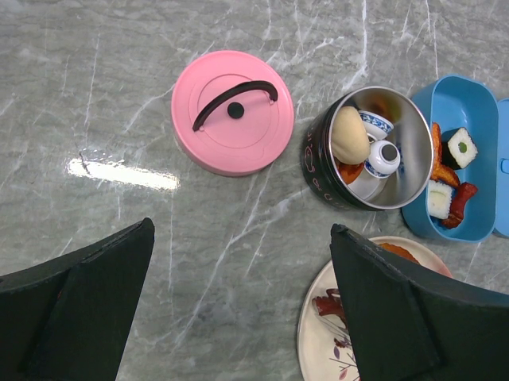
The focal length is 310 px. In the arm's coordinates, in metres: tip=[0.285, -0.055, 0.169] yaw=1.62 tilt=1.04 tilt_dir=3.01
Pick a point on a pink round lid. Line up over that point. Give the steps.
Pink round lid: at (234, 134)
Going straight down, the gripper lands at: (199, 231)
Error right in the picture ≈ 0.028 m
Error up in the picture ≈ 0.093 m
Picture right, in the arm's axes = (cos(yaw), sin(yaw)) = (cos(1.62), sin(1.62)) = (-0.049, 0.999)
Picture up, in the arm's axes = (-sin(yaw), cos(yaw)) = (-0.999, -0.049)
Move = error right × picture right + error up × picture up = 0.028 × (-0.049, 0.999) + 0.093 × (-0.999, -0.049) = (-0.094, 0.023) m
New position = tip + move = (0.285, -0.055) + (-0.094, 0.023) = (0.191, -0.032) m
Distance to move = √((-0.094)² + 0.023²) = 0.097 m
Lined up to begin with (within 0.02 m)? 0.097 ≥ 0.02, so no
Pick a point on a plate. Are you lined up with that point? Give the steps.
Plate: at (326, 361)
Going straight down, the gripper lands at: (199, 231)
Error right in the picture ≈ 0.133 m
Error up in the picture ≈ -0.131 m
Picture right, in the arm's axes = (cos(yaw), sin(yaw)) = (cos(1.62), sin(1.62)) = (-0.049, 0.999)
Picture up, in the arm's axes = (-sin(yaw), cos(yaw)) = (-0.999, -0.049)
Move = error right × picture right + error up × picture up = 0.133 × (-0.049, 0.999) + (-0.131) × (-0.999, -0.049) = (0.124, 0.139) m
New position = tip + move = (0.285, -0.055) + (0.124, 0.139) = (0.409, 0.084) m
Distance to move = √(0.124² + 0.139²) = 0.186 m
Lined up (within 0.02 m)? 0.186 ≥ 0.02, so no
